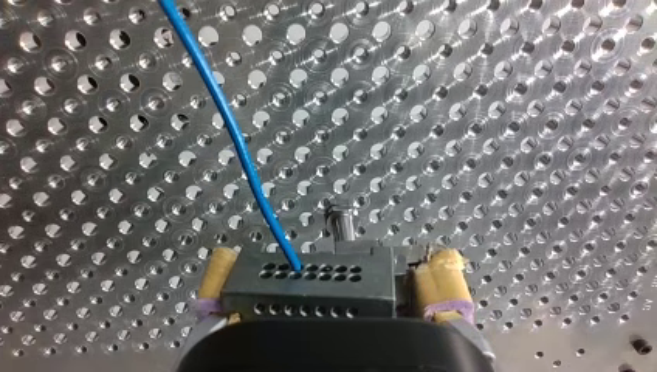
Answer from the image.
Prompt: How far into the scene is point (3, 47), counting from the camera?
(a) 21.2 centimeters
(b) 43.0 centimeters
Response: a

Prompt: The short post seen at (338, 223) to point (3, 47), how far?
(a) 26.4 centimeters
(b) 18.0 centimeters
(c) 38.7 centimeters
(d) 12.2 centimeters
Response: b

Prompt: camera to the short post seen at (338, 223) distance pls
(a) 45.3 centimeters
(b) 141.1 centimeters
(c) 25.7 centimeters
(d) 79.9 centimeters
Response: c

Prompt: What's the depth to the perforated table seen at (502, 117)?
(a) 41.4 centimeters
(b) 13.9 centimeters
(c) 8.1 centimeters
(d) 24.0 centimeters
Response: d

